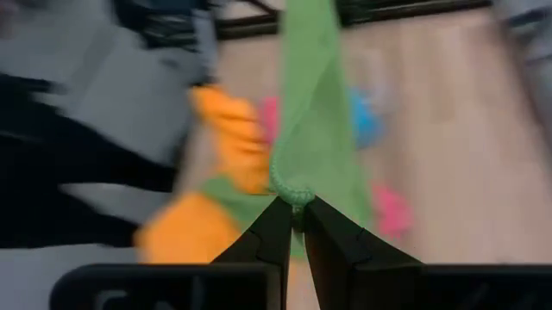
the spot at pixel [447, 258] camera distance (mm) ... 455
nearer item, the spot at pixel [504, 154] vs the spot at pixel [58, 81] ... spot at pixel [504, 154]
Distance (the spot at pixel [58, 81], the spot at pixel [504, 154]) (mm) ... 2973
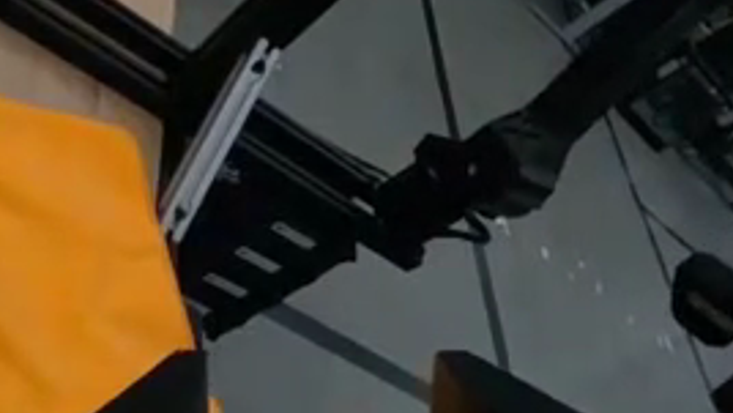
the spot at pixel [534, 58] camera distance (mm) ... 4838
nearer item, the spot at pixel [449, 75] vs the spot at pixel [707, 225] ... spot at pixel [449, 75]
Distance (the spot at pixel [39, 97], the spot at pixel [449, 75]) (mm) ... 3262
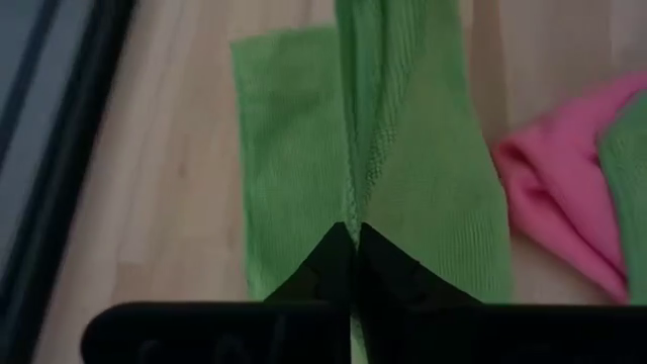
the spot at pixel [617, 287] camera distance (mm) ... 171
Distance (the spot at pixel [126, 128], the spot at pixel [617, 287]) (mm) ... 303
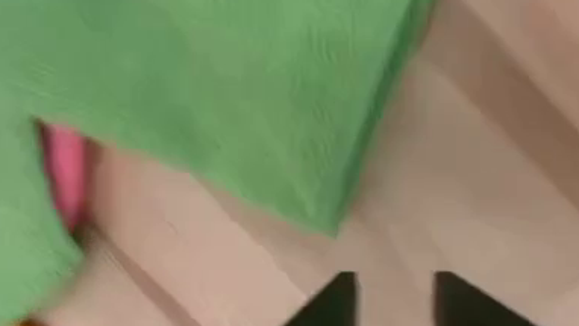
the spot at pixel [134, 246] camera distance (mm) ... 182
Distance (the spot at pixel [385, 84], the spot at pixel [88, 173]) (mm) ... 111
